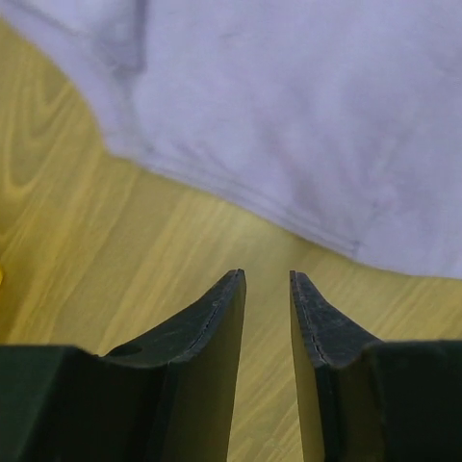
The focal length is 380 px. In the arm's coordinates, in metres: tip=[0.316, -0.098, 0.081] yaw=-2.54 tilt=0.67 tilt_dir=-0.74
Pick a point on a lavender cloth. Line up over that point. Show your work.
Lavender cloth: at (407, 134)
Going straight down, the gripper lands at: (290, 238)
Offset right in the picture ≈ 0.058 m
Offset up in the picture ≈ 0.056 m
Picture right, in the arm's axes = (cos(yaw), sin(yaw)) = (cos(-2.54), sin(-2.54)) = (-0.824, -0.566)
Picture up, in the arm's axes = (-sin(yaw), cos(yaw)) = (0.566, -0.824)
Move = offset right × picture right + offset up × picture up = 0.058 × (-0.824, -0.566) + 0.056 × (0.566, -0.824) = (-0.016, -0.079) m
Goal = tip + move = (0.316, -0.098) + (-0.016, -0.079) = (0.300, -0.177) m
Length of the move = √((-0.016)² + (-0.079)²) = 0.081 m
Lined up before the move (within 0.02 m)? 0.081 ≥ 0.02, so no
